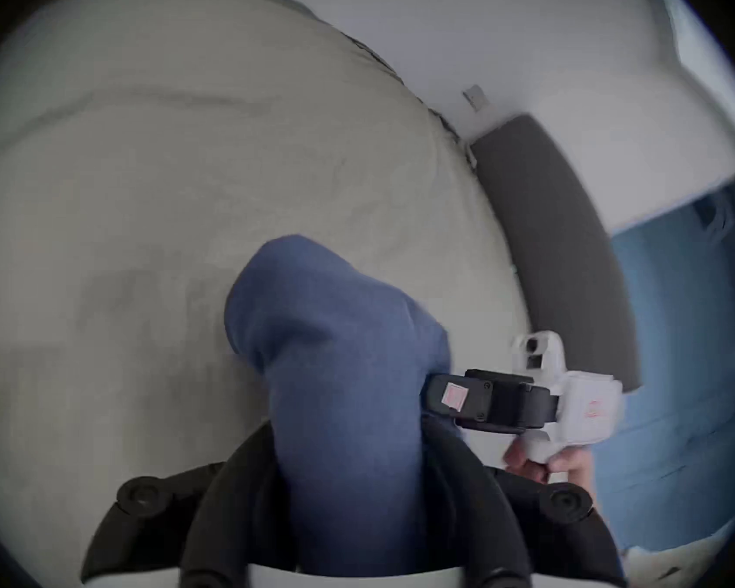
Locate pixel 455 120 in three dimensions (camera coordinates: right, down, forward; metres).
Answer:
(0.500, -0.977, 1.123)

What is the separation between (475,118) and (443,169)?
3.000ft

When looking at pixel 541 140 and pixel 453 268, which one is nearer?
pixel 453 268

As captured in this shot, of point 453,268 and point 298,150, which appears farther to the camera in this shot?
point 453,268

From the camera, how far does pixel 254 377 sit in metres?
0.130

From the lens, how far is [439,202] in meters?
0.472

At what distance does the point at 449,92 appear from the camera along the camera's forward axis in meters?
0.956

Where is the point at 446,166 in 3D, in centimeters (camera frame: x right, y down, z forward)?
(23.9, -38.1, 65.8)

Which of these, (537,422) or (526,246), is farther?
(526,246)

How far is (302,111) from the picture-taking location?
0.242 metres

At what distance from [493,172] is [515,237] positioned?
1.368 ft

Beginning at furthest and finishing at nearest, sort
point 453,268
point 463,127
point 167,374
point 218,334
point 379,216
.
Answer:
point 463,127
point 453,268
point 379,216
point 218,334
point 167,374

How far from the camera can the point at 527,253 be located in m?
0.977

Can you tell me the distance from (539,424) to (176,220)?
0.301 metres

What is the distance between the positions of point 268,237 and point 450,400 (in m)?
0.185

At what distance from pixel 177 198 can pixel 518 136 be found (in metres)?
1.570

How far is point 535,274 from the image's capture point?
3.077 ft

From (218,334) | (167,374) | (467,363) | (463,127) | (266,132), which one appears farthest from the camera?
(463,127)

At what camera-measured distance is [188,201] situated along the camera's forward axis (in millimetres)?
124

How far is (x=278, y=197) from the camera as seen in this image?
0.591ft

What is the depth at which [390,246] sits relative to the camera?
27.7 centimetres

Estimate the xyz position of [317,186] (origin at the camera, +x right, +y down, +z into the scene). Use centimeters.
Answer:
(-4.7, -10.2, 21.8)

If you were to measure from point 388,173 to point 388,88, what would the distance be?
53.7 cm
